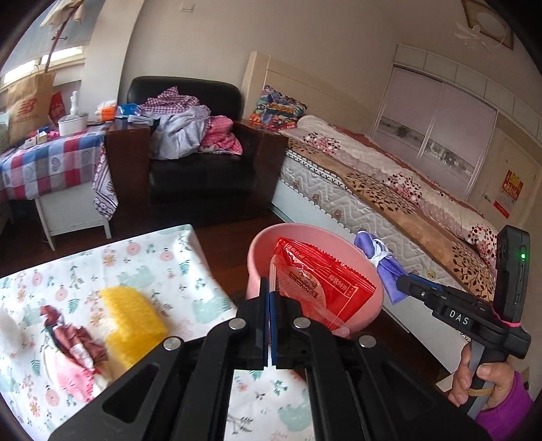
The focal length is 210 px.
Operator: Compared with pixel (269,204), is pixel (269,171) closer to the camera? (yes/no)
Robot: Yes.
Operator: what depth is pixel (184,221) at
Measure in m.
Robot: Roughly 0.994 m.
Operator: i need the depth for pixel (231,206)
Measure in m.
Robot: Roughly 1.134 m.
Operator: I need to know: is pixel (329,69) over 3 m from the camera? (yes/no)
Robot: No.
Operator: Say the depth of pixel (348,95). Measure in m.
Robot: Roughly 1.934 m.
